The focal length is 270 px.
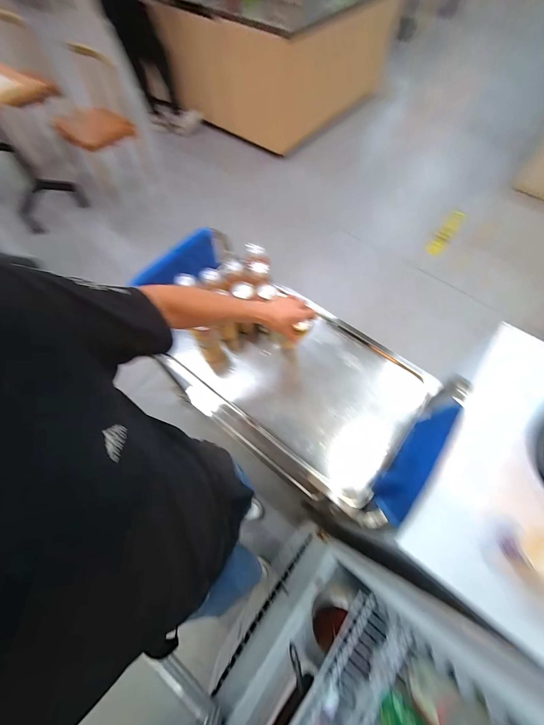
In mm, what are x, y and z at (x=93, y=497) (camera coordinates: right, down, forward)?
(-289, 218, 444)

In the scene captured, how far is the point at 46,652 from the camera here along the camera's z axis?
344mm

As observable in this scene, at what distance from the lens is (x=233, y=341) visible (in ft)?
2.761

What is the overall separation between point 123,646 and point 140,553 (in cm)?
10.3

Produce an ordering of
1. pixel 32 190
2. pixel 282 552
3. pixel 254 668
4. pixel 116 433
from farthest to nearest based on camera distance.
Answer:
pixel 32 190
pixel 282 552
pixel 254 668
pixel 116 433

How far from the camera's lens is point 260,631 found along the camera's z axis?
83.5 centimetres

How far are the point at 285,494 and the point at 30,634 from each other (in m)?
1.007

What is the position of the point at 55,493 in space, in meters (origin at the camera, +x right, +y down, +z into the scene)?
(-0.337, 0.204, 0.426)

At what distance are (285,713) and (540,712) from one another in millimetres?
682

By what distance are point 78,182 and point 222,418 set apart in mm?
2098

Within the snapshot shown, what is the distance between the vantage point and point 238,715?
0.729 meters

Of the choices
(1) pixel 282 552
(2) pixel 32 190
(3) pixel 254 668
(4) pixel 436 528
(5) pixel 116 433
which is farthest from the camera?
(2) pixel 32 190

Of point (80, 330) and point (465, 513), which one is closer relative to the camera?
point (80, 330)

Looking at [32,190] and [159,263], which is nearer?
[159,263]

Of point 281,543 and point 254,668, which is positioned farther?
point 281,543

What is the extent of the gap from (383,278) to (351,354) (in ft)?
5.457

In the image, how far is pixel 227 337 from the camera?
83.3 centimetres

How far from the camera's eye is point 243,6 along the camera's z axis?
5.381 ft

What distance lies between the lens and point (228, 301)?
1.697 feet

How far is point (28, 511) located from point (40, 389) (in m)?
0.180

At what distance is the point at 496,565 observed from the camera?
479 millimetres

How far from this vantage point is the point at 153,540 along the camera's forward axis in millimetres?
447

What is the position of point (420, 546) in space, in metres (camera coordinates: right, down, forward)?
(0.284, 0.352, 0.523)
